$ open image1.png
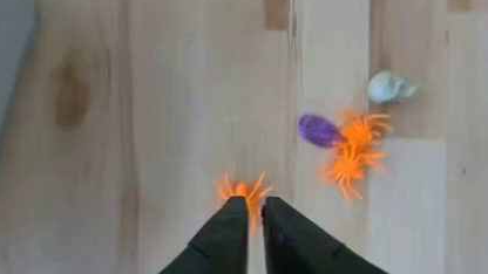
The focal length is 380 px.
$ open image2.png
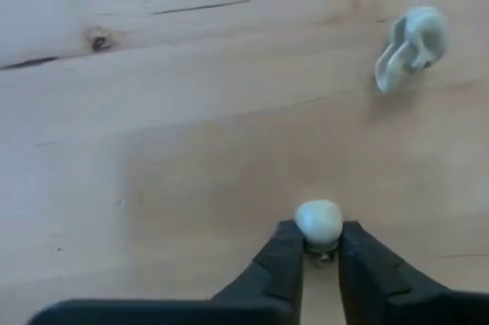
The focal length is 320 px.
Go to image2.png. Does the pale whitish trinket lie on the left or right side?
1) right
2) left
1
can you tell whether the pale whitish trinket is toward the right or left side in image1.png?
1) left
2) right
2
